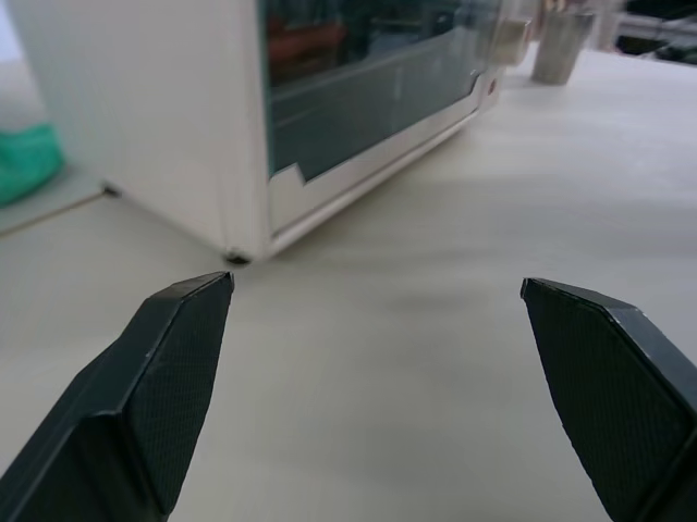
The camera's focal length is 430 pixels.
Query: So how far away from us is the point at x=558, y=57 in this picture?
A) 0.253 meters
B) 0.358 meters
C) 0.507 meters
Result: C) 0.507 meters
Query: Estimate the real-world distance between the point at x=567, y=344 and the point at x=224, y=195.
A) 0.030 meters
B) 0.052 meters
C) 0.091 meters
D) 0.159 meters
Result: D) 0.159 meters
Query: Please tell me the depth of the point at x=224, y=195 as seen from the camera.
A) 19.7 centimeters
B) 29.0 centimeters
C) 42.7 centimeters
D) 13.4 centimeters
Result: A) 19.7 centimeters
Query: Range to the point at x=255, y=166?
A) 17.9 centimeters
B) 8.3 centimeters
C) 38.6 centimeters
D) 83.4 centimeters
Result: A) 17.9 centimeters
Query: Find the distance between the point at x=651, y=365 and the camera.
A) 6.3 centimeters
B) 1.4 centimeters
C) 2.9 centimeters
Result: A) 6.3 centimeters
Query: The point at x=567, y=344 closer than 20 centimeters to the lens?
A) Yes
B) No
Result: A) Yes
